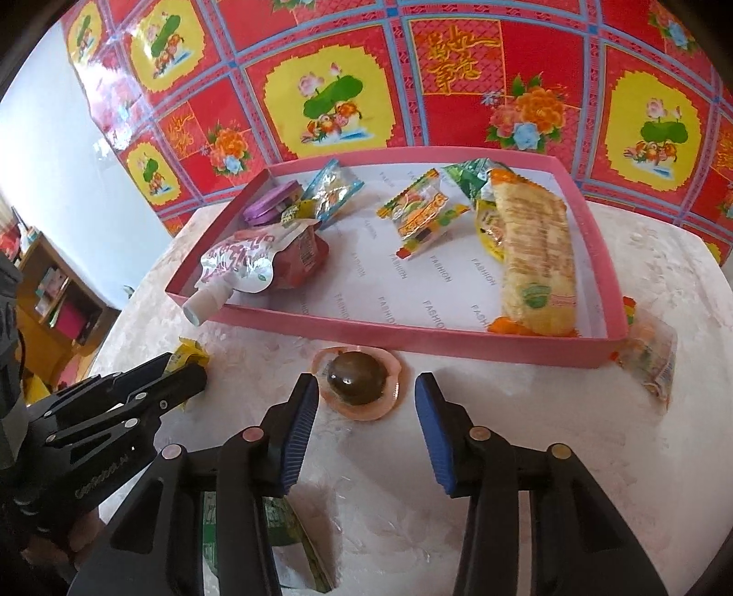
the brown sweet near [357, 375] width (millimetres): 28
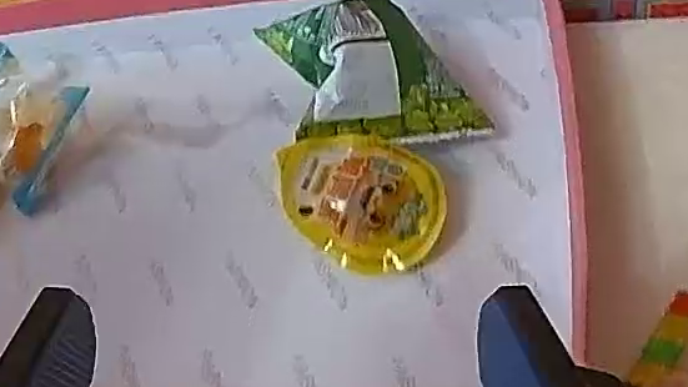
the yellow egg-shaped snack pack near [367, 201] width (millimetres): 45
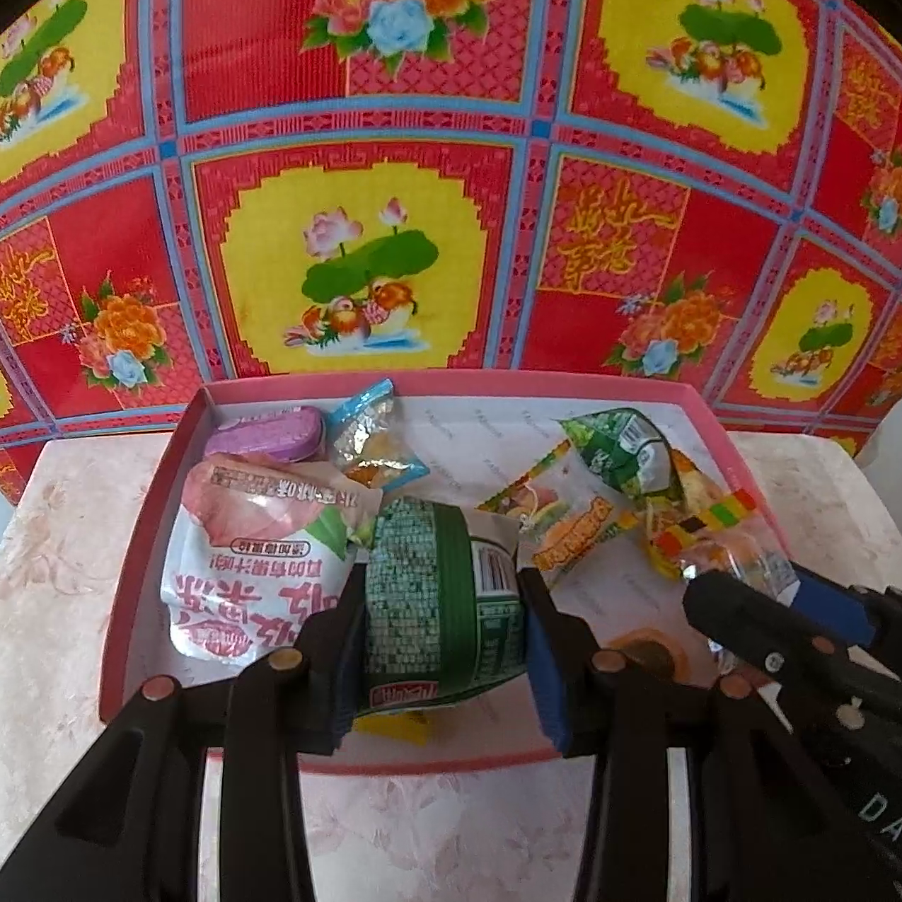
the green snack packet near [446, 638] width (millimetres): 37
